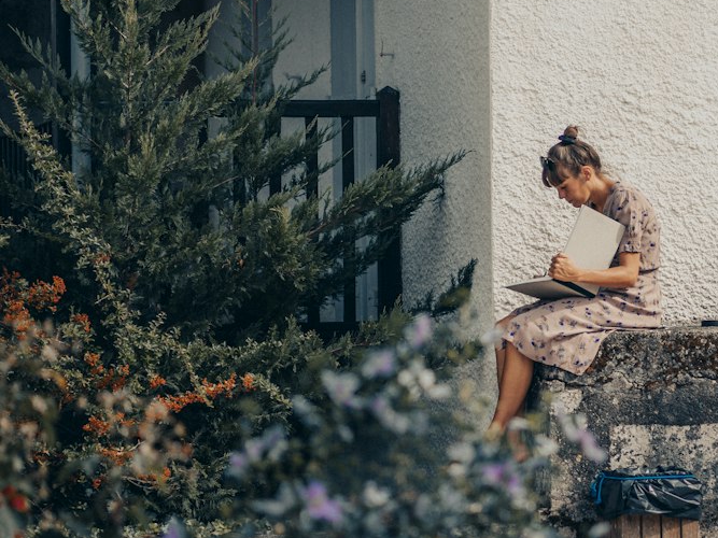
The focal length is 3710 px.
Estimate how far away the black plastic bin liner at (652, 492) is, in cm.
1313.3
